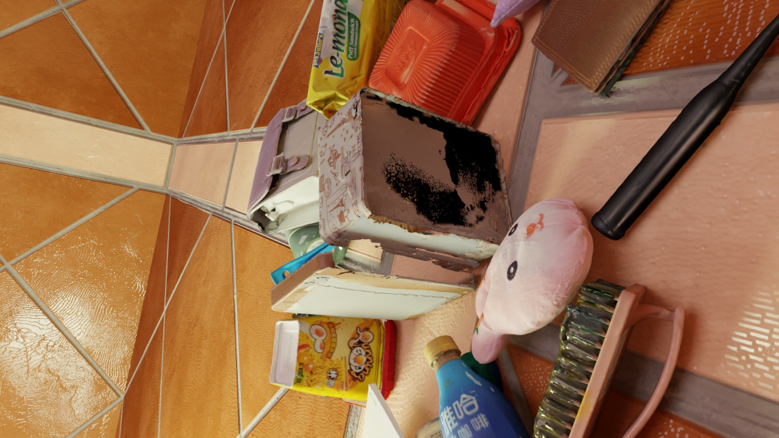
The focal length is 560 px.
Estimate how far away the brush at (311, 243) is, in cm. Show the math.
Opposite edges: (270, 273), (389, 273)
True size parallel to the image plane ≈ 14.8 cm
Size in pixels = 389 − 270 = 119 px
Distance = focal length × true size / size in pixels = 560 × 14.8 / 119 = 69.6 cm
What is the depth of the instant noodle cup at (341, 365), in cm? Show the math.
Opposite edges: (272, 359), (395, 359)
True size parallel to the image plane ≈ 14.8 cm
Size in pixels = 395 − 272 = 123 px
Distance = focal length × true size / size in pixels = 560 × 14.8 / 123 = 67.4 cm
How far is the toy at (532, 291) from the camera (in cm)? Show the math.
Opposite edges: (577, 206), (478, 362)
True size parallel to the image plane ≈ 15.4 cm
Size in pixels = √((577 − 478)² + (362 − 206)²) = 185 px
Distance = focal length × true size / size in pixels = 560 × 15.4 / 185 = 46.6 cm
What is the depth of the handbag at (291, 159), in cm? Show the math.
Opposite edges: (294, 104), (283, 232)
True size parallel to the image plane ≈ 18.7 cm
Size in pixels = √((294 − 283)² + (232 − 104)²) = 128 px
Distance = focal length × true size / size in pixels = 560 × 18.7 / 128 = 81.8 cm
